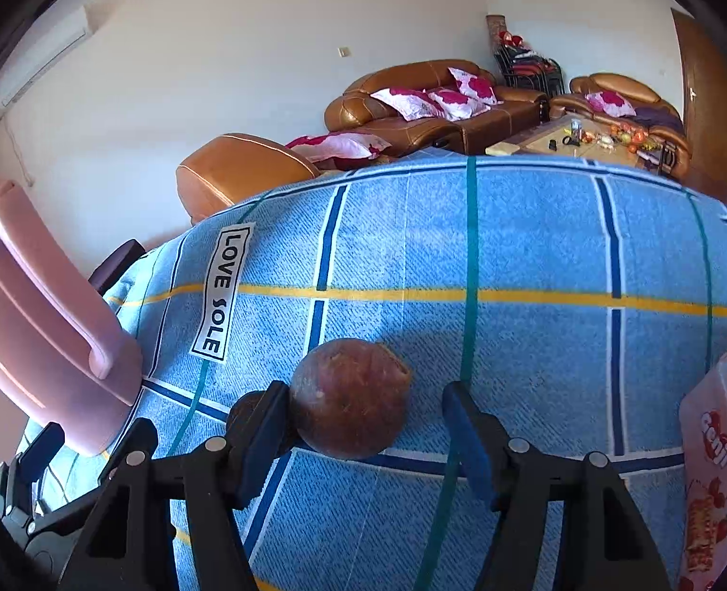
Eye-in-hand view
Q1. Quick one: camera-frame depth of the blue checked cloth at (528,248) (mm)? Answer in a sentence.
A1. Seen from the camera, the blue checked cloth at (528,248) lies at a depth of 126 mm.

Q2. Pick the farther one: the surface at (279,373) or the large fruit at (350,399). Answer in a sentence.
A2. Comparing the surface at (279,373) with the large fruit at (350,399), the object at greater depth is the surface at (279,373).

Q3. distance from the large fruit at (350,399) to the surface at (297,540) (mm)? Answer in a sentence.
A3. The estimated distance from the surface at (297,540) to the large fruit at (350,399) is 76 mm.

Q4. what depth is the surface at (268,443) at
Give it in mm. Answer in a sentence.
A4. The range from the camera to the surface at (268,443) is 86 mm.

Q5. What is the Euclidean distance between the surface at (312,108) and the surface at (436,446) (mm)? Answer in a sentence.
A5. Going straight from the surface at (312,108) to the surface at (436,446) covers 2392 mm.

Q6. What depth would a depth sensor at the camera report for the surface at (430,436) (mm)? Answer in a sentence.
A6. The distance between the lens and the surface at (430,436) is 115 mm.

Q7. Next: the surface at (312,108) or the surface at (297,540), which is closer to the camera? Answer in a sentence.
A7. In the comparison between the surface at (312,108) and the surface at (297,540), the closer to the camera is the surface at (297,540).

